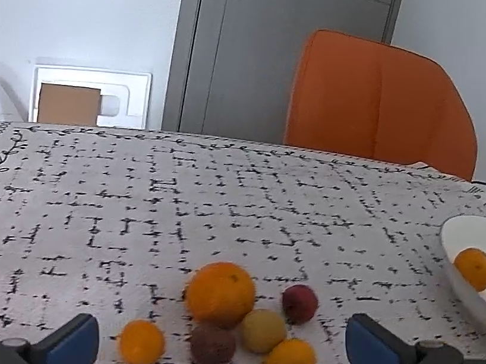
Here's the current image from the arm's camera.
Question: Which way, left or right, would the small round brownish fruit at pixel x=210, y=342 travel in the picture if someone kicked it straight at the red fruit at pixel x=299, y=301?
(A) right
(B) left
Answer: A

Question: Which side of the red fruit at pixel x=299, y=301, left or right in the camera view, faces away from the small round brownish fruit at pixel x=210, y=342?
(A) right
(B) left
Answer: A

